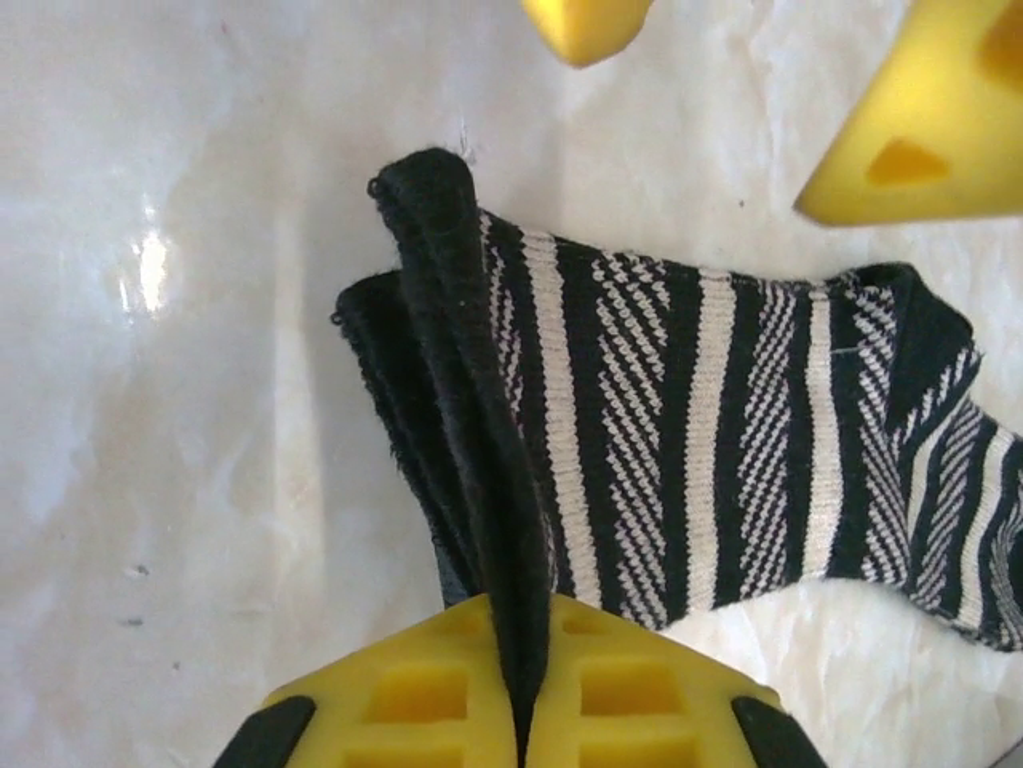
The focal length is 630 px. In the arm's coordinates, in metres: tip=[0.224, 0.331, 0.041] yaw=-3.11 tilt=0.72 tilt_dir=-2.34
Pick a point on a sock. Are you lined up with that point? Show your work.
Sock: at (715, 439)
Going straight down, the gripper lands at: (427, 580)
Gap right in the image ≈ 0.071 m
Gap up in the image ≈ 0.025 m
Image right, in the arm's axes = (cos(yaw), sin(yaw)) = (cos(-3.11), sin(-3.11)) = (-1.000, -0.032)
Image up, in the arm's axes = (-sin(yaw), cos(yaw)) = (0.032, -1.000)
Move = gap right × image right + gap up × image up = 0.071 × (-1.000, -0.032) + 0.025 × (0.032, -1.000) = (-0.070, -0.027) m
New position = tip + move = (0.224, 0.331) + (-0.070, -0.027) = (0.154, 0.304) m
Length of the move = √((-0.070)² + (-0.027)²) = 0.075 m
Lined up (within 0.02 m)? 0.075 ≥ 0.02, so no
